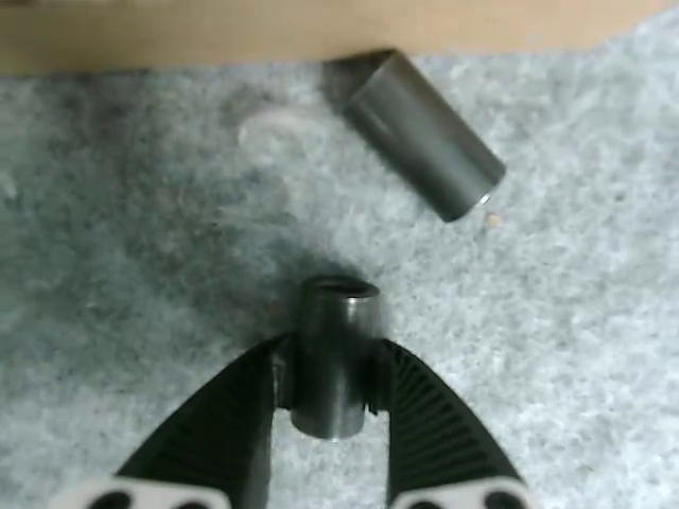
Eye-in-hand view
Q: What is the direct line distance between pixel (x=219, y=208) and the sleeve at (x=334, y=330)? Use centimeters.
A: 5.1 cm
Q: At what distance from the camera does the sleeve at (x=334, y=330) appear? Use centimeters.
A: 11.4 cm
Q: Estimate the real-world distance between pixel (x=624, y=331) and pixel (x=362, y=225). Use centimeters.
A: 8.7 cm
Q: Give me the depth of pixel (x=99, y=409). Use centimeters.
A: 14.8 cm
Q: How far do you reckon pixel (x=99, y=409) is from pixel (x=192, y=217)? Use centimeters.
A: 6.8 cm
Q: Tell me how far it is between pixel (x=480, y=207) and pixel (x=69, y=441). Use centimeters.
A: 14.5 cm
